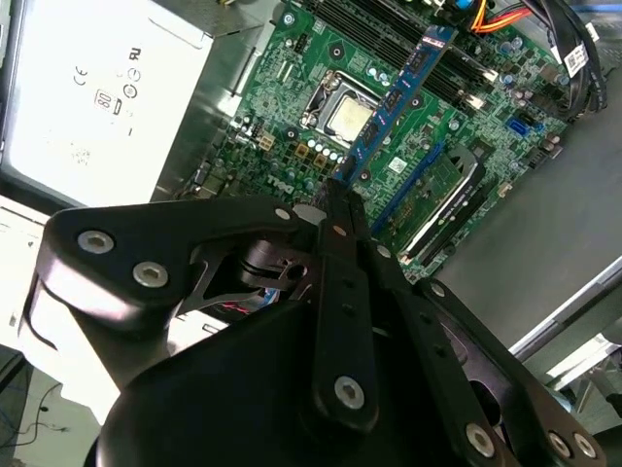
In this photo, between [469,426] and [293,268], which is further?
[293,268]

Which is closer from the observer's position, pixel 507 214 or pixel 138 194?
pixel 138 194

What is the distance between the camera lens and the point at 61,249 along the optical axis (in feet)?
0.23

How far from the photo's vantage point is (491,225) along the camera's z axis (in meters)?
0.35

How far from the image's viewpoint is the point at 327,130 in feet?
1.06

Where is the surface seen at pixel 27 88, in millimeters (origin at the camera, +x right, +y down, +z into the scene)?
(-134, -68, 181)

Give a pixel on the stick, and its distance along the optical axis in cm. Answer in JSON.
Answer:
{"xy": [398, 96], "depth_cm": 16.9}

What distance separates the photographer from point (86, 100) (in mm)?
183

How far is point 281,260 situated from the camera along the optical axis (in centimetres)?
11.4

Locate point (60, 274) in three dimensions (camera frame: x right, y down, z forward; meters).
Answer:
(-0.046, 0.008, 0.070)

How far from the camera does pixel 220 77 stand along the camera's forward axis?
0.769 ft

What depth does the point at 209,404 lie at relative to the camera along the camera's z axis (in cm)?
6.0

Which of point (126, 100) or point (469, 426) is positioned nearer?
point (469, 426)

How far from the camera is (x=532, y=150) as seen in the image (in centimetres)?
32.4

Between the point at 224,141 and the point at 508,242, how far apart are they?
257mm

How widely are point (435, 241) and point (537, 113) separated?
0.14m

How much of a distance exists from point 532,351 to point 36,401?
213.7 centimetres

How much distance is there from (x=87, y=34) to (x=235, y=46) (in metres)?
0.08
